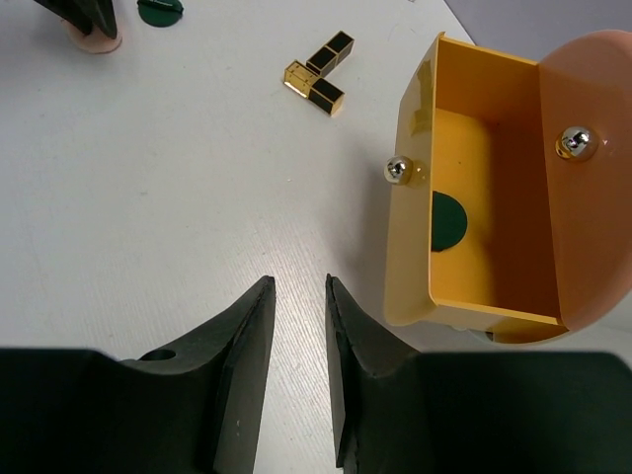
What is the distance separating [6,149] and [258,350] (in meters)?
0.43

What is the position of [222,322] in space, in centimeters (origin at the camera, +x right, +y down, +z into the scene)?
(-2.4, 2.0, 9.8)

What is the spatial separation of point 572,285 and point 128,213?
38.2 centimetres

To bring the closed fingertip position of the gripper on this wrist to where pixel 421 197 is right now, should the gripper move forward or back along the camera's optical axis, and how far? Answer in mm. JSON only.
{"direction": "forward", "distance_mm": 116}

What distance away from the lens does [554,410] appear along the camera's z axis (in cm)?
3.1

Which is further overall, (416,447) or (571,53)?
(571,53)

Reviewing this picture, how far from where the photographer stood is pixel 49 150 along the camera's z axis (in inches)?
15.65

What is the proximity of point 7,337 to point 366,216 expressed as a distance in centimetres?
35.8

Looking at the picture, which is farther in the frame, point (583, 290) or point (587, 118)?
point (587, 118)

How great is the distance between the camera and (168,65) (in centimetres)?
45.9

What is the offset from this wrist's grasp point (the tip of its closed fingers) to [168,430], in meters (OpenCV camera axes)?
(-0.014, 0.009, -0.096)

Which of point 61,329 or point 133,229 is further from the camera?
point 133,229

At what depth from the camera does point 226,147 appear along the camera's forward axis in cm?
43.4

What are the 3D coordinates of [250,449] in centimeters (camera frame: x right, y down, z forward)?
(-1.7, 5.4, 9.9)

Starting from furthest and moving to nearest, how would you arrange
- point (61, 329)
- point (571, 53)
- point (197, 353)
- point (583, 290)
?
point (61, 329) > point (571, 53) > point (583, 290) > point (197, 353)

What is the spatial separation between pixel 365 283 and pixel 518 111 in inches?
8.63

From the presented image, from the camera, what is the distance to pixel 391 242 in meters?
0.30

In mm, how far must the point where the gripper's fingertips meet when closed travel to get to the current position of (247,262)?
252

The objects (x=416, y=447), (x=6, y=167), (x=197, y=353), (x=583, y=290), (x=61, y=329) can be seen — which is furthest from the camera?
(x=6, y=167)

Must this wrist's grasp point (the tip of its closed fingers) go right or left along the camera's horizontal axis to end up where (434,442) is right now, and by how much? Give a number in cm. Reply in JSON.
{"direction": "right", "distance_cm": 1.6}

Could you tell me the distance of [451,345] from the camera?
1.309 ft

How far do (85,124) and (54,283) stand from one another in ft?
0.58

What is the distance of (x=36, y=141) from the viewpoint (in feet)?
1.31

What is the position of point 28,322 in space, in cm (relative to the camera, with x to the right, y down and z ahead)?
(-25.6, 7.1, 33.9)

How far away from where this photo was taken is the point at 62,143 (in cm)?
40.3

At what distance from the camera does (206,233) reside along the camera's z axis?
0.40m

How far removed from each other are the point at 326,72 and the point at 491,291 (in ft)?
1.09
